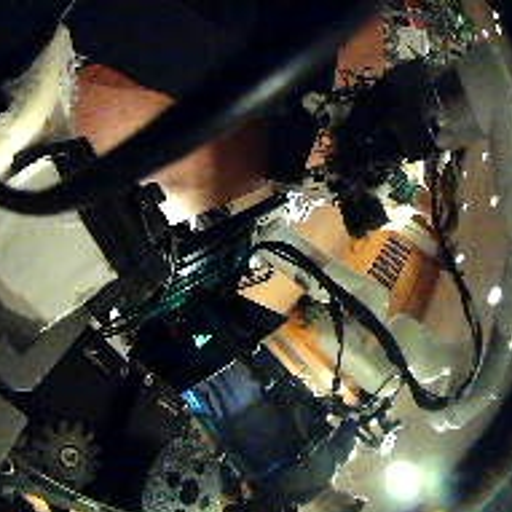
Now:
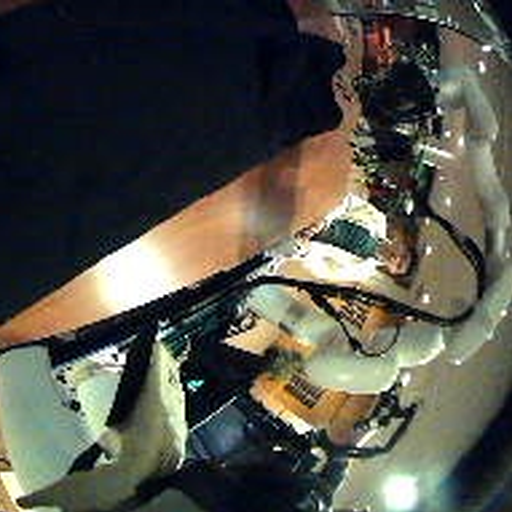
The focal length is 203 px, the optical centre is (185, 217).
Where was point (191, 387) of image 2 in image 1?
[200, 341]
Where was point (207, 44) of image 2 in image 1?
out of view
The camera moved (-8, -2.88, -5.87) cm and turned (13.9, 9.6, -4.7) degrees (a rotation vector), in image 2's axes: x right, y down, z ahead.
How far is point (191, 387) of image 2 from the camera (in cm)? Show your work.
Same point in image 1: (200, 341)
Lens distortion: too large to triangulate
Depth: about 41.1 cm
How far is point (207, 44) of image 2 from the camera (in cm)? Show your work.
Same point in image 1: out of view, so can't triangulate
Depth: about 16.4 cm
